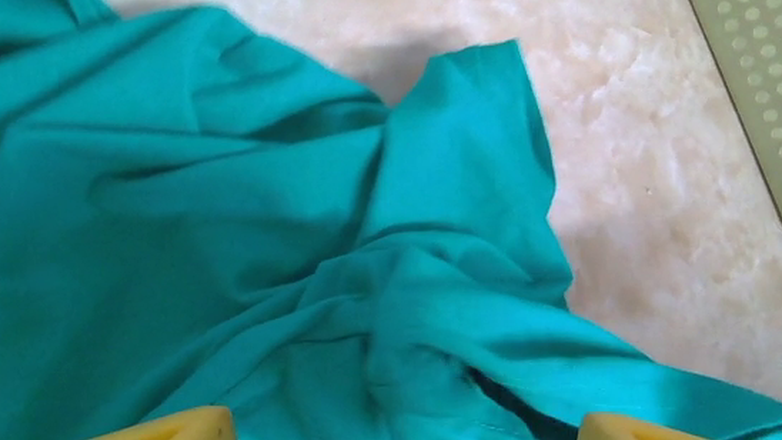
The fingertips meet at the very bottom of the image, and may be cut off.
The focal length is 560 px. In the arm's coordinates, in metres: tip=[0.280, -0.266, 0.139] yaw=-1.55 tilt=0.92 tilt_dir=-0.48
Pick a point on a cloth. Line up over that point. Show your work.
Cloth: pixel (201, 222)
Where the gripper would land: (257, 428)
Error right in the picture ≈ -0.021 m
Error up in the picture ≈ 0.061 m
Picture right, in the arm's axes = (cos(yaw), sin(yaw)) = (cos(-1.55), sin(-1.55)) = (0.021, -1.000)
Picture up, in the arm's axes = (-sin(yaw), cos(yaw)) = (1.000, 0.021)
Move = error right · picture right + error up · picture up = -0.021 · (0.021, -1.000) + 0.061 · (1.000, 0.021) = (0.061, 0.022) m
Target = tip + move = (0.280, -0.266) + (0.061, 0.022) = (0.341, -0.244) m
Length of the move = √(0.061² + 0.022²) = 0.065 m
Lined up to begin with (within 0.02 m)? 0.065 ≥ 0.02, so no
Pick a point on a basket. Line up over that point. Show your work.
Basket: pixel (781, 13)
Where the gripper would land: (257, 428)
Error right in the picture ≈ 0.344 m
Error up in the picture ≈ 0.275 m
Picture right, in the arm's axes = (cos(yaw), sin(yaw)) = (cos(-1.55), sin(-1.55)) = (0.021, -1.000)
Picture up, in the arm's axes = (-sin(yaw), cos(yaw)) = (1.000, 0.021)
Move = error right · picture right + error up · picture up = 0.344 · (0.021, -1.000) + 0.275 · (1.000, 0.021) = (0.282, -0.338) m
Target = tip + move = (0.280, -0.266) + (0.282, -0.338) = (0.562, -0.604) m
Length of the move = √(0.282² + (-0.338)²) = 0.440 m
Lined up to begin with (within 0.02 m)? 0.440 ≥ 0.02, so no
